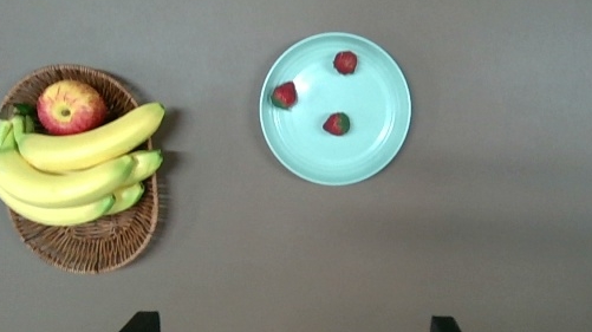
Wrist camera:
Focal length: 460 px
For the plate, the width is 20 centimetres.
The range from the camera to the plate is 63 centimetres.
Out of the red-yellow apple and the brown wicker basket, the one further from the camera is the brown wicker basket.
